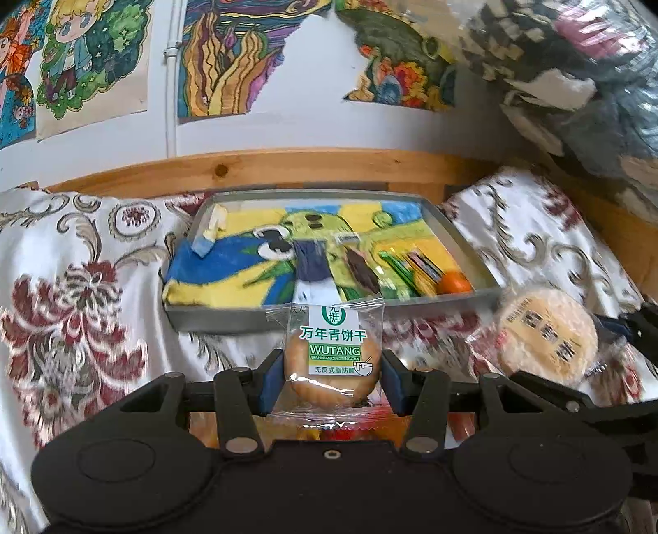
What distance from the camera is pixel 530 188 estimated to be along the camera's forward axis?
399 millimetres

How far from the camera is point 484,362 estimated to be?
281mm

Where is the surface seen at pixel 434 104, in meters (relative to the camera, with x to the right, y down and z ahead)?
(0.201, -0.352, 0.510)

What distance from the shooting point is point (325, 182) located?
47.2cm

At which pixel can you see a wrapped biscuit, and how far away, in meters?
(332, 362), 0.134 meters

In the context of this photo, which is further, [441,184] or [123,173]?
[441,184]

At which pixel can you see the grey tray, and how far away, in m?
(473, 247), 0.376 m

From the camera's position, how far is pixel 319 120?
18.99 inches

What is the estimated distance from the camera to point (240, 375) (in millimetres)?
101

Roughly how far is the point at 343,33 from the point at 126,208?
1.482 ft

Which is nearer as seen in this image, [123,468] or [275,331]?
[123,468]

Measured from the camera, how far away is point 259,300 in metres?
0.318

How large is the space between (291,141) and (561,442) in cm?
53.7

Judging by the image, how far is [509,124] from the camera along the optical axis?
1.820ft

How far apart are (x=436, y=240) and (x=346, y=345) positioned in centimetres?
34.6

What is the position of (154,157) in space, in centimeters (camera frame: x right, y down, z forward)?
(-30.5, -21.5, 43.4)

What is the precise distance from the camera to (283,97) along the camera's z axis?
44.8 centimetres

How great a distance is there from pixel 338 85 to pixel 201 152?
26.4 centimetres

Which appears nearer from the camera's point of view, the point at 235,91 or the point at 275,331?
the point at 275,331
